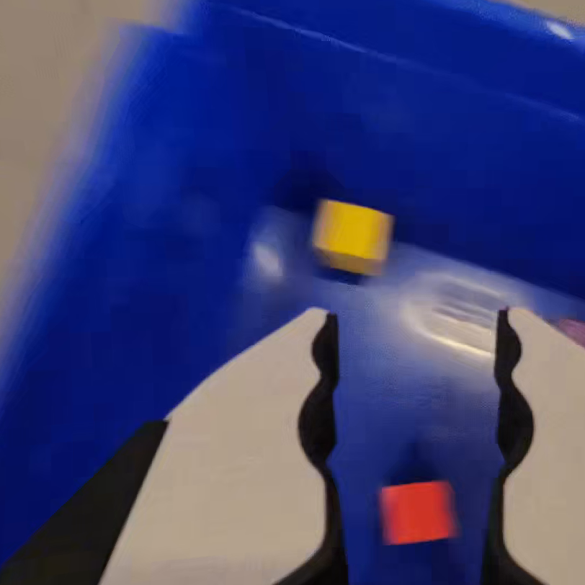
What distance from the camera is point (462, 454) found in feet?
0.716

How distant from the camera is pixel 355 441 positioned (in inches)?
8.89

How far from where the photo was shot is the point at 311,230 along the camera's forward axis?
0.254 m

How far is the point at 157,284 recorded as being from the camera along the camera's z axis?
196 millimetres

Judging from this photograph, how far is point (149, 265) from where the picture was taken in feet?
0.625

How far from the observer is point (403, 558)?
0.211m

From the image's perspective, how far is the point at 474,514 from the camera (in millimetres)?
211

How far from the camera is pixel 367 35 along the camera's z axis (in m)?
0.177
